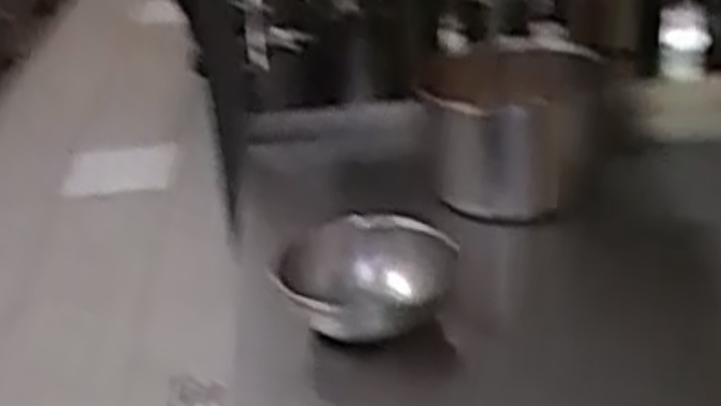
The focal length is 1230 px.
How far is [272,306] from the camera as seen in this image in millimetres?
1060

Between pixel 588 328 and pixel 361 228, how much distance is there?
315 millimetres

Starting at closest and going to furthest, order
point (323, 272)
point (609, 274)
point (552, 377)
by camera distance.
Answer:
point (552, 377) → point (323, 272) → point (609, 274)

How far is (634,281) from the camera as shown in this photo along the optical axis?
1.21m

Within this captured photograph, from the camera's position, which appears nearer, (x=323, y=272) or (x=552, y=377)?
(x=552, y=377)

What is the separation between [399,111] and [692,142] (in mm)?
365

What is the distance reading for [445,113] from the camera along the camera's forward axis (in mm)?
1265

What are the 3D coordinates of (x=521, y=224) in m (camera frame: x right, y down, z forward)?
(0.165, 0.022, 1.256)

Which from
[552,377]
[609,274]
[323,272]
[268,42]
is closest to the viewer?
[552,377]

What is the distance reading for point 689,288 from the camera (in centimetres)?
112.8

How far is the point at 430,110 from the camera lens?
4.214ft

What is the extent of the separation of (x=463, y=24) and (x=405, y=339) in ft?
3.44

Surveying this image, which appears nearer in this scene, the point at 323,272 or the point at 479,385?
the point at 479,385

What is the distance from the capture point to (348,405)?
1.00 meters

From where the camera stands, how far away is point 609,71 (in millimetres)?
1338

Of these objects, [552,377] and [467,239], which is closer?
[552,377]

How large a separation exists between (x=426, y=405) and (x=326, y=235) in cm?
19.0

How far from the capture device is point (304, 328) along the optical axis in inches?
40.89

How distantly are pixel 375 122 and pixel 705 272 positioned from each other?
456 mm

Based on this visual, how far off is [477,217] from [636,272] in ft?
0.57

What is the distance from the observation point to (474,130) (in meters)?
1.23

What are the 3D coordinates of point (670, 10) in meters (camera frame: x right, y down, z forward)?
(0.540, -0.335, 2.159)

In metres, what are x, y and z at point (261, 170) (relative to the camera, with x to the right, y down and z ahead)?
(-0.119, -0.039, 1.482)
